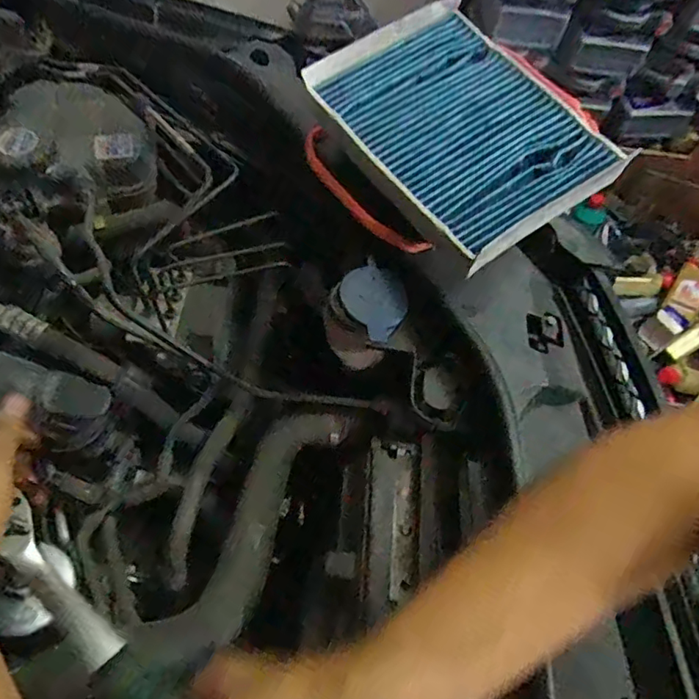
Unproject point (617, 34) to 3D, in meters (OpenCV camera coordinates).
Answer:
(0.694, -0.815, 1.458)

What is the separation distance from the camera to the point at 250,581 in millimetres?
496

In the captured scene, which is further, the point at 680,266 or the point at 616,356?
the point at 680,266

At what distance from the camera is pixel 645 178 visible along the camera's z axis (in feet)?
5.649

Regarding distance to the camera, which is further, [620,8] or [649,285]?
[649,285]

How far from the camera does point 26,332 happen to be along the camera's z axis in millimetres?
518

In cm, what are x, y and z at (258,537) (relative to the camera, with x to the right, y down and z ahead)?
(-8.9, 18.4, 52.4)

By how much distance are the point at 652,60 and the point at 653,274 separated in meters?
0.603

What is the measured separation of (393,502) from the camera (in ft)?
1.688

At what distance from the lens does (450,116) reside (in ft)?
1.755

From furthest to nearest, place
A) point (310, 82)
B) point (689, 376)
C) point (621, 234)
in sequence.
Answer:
point (621, 234) > point (689, 376) > point (310, 82)

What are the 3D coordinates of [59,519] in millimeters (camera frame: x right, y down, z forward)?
(-286, 168, 517)

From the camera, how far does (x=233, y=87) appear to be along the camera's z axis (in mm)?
672

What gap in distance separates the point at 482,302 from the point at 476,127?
0.551ft

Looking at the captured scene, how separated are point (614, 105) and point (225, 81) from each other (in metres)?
1.379

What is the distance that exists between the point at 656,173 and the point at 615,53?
40.5cm

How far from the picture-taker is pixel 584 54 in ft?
4.974

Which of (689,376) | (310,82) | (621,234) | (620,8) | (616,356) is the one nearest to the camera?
(310,82)

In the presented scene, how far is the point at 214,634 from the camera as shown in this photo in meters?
0.450

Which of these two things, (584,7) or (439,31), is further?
(584,7)

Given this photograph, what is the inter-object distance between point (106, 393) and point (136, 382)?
0.031 m

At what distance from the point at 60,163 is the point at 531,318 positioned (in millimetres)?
518

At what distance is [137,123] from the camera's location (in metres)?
0.619
